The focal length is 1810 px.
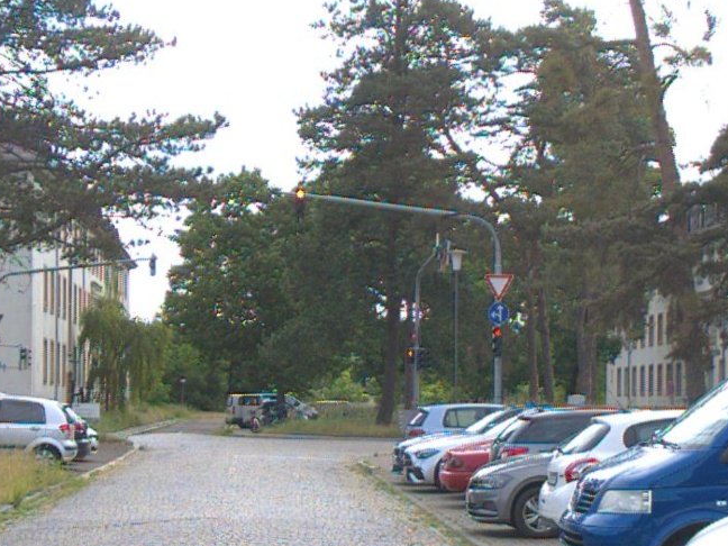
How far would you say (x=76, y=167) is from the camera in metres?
58.4

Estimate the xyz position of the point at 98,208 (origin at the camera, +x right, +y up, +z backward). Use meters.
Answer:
(-7.94, 1.84, -54.10)

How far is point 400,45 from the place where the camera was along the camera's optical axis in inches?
3184

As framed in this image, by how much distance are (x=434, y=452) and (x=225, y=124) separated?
28.2 m

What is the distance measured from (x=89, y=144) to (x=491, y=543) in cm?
3974

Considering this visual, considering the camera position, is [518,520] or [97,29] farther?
[97,29]

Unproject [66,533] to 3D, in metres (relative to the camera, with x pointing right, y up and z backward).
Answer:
(-3.47, -2.88, -20.92)

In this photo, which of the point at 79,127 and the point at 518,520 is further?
the point at 79,127

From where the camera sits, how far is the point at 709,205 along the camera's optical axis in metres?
38.1

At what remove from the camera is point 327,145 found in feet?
260

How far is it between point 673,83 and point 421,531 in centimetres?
3550

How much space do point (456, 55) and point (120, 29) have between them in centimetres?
2092

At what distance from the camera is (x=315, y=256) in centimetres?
7947

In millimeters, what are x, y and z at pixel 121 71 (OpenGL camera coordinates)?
(-7905, 6255, -59328)

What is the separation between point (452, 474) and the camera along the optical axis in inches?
1084

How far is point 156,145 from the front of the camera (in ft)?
189

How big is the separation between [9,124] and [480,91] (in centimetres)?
2730

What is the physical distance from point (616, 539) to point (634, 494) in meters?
0.37

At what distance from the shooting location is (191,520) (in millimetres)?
22965

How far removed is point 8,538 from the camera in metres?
20.2
